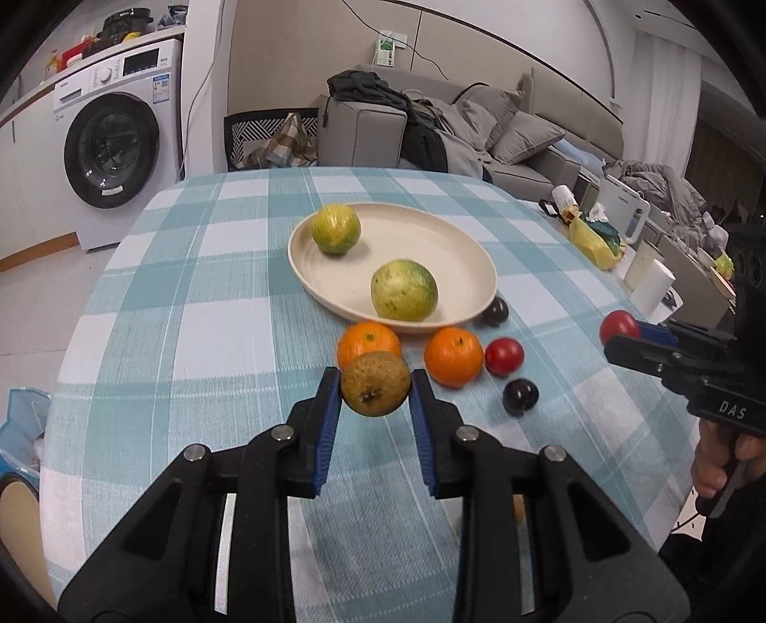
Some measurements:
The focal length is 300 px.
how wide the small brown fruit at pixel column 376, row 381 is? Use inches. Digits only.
1.1

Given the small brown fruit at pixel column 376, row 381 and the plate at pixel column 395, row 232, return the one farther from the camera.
plate

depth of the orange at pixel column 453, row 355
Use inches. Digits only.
7.1

